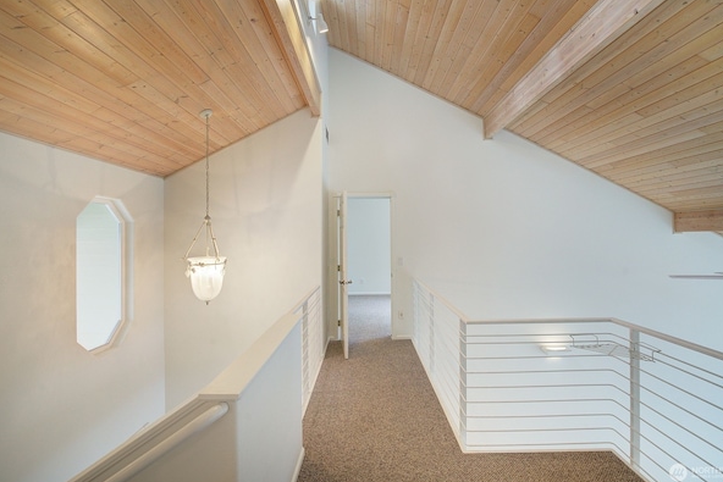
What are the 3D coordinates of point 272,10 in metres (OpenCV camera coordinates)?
(-0.57, -1.49, 1.99)

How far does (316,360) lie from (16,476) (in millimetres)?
2327

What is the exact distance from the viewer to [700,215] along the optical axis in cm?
395

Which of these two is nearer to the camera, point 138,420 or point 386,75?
point 138,420

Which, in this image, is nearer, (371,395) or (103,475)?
(103,475)

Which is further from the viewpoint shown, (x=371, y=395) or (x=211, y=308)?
(x=211, y=308)

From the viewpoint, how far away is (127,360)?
139 inches

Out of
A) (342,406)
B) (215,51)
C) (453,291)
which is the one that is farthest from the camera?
(453,291)

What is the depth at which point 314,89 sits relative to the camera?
10.8 feet

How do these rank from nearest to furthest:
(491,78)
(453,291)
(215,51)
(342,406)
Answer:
(215,51) < (342,406) < (491,78) < (453,291)

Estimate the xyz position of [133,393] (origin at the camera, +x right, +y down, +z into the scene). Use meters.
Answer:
(-2.55, 1.71, 3.60)

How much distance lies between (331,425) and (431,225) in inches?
113

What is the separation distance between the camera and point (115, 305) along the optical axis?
3.56m

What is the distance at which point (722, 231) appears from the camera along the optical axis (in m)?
3.79

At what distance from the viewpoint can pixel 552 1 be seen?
2346 mm

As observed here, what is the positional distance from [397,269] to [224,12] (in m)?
3.43

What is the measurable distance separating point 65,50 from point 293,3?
4.89 ft

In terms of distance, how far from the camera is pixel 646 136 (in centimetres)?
310

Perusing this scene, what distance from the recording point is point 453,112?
4.43m

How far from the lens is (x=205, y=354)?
13.1 ft

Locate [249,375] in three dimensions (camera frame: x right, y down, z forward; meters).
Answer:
(-0.44, 0.53, 1.27)

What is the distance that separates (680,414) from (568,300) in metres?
2.30

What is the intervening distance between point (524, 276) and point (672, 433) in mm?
3116
